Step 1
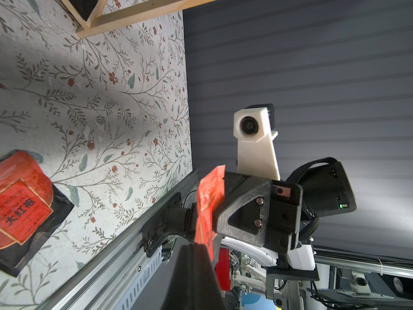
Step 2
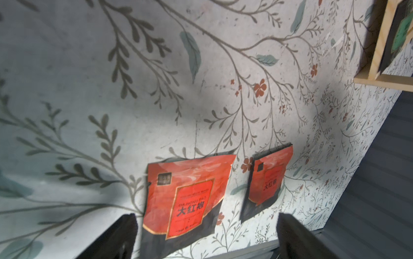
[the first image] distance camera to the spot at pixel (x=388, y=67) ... 56 cm
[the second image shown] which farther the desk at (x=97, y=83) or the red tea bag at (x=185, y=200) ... the red tea bag
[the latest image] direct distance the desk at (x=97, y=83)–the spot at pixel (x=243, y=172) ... 15 cm
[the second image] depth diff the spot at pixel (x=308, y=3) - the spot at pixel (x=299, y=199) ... -17 cm
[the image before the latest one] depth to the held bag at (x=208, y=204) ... 14 cm
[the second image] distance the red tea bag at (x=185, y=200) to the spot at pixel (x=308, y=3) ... 19 cm
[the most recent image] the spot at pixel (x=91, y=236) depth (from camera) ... 10 cm
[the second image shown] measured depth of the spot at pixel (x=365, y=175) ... 57 cm
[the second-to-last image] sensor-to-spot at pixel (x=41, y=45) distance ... 17 cm
